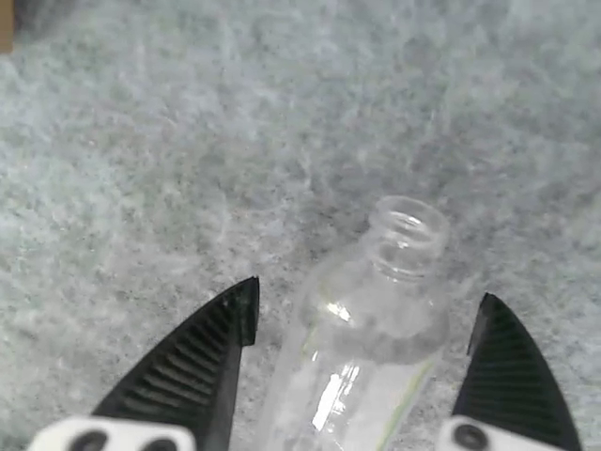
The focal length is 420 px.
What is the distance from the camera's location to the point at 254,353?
154 mm

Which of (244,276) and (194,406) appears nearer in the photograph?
(194,406)

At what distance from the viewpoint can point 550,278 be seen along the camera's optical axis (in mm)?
133

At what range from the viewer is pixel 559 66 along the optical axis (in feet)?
0.35

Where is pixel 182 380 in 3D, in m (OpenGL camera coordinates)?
(-0.027, -0.032, -0.089)

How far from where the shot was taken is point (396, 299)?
135mm

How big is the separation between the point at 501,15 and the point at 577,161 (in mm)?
45

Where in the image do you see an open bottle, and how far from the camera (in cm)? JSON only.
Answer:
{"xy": [376, 356], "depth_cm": 13.9}

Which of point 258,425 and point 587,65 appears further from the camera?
point 258,425

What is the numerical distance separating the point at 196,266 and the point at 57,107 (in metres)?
0.06

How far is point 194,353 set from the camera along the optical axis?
98mm

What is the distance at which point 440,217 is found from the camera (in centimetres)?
12.6

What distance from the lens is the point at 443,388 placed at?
158mm

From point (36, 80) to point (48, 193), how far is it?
0.03 meters

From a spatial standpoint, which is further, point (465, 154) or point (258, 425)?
point (258, 425)

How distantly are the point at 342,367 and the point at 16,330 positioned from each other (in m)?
0.12

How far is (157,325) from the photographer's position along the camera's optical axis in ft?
0.50

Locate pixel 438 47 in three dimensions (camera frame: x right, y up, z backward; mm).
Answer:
(32, 45, -106)
